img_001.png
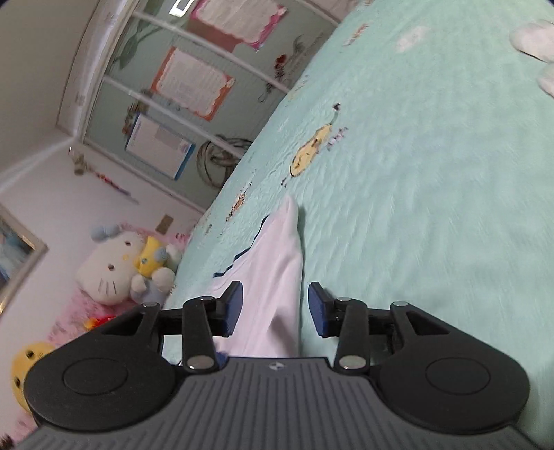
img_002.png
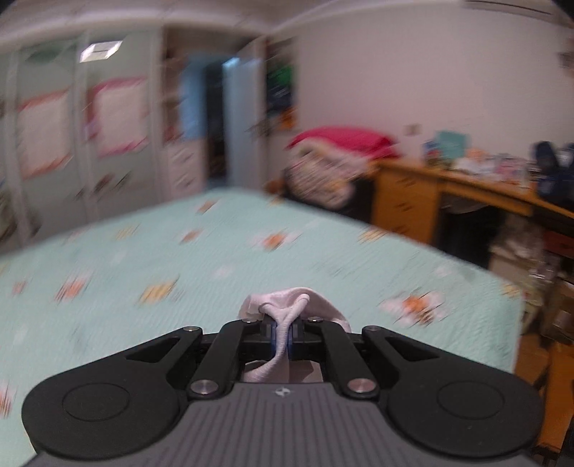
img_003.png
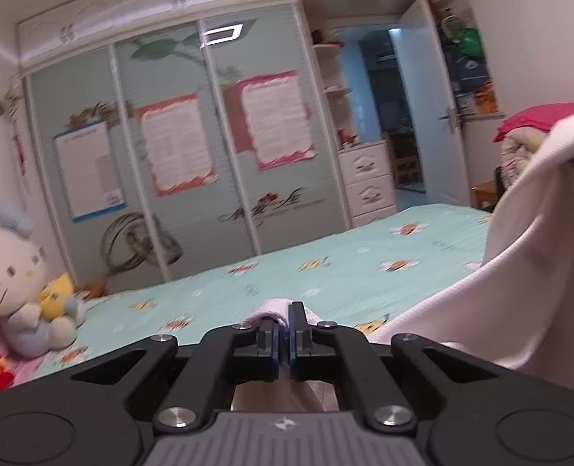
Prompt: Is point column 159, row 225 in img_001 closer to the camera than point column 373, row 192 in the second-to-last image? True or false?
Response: False.

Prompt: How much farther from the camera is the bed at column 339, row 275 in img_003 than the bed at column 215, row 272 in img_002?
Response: 19.1in.

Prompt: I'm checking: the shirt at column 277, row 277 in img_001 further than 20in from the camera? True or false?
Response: False.

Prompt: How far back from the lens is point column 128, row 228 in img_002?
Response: 44.4in.

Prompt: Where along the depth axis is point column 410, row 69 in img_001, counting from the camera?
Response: 7.3in.

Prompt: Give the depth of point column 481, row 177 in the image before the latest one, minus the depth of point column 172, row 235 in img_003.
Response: -48.9in.

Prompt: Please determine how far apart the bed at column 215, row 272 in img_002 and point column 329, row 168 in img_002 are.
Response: 46.3in.

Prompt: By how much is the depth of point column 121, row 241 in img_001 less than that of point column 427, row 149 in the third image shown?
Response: 80.6in.

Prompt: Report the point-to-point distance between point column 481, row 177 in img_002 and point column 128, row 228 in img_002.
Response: 76.1in.

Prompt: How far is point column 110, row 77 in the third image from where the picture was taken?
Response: 83.9in.

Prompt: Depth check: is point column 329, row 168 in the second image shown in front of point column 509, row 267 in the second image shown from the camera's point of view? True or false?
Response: False.

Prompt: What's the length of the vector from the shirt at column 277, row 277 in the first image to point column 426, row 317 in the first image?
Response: 5.0in.

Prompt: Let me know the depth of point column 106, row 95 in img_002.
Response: 61.3in.

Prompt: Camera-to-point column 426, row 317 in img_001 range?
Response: 2.9in.

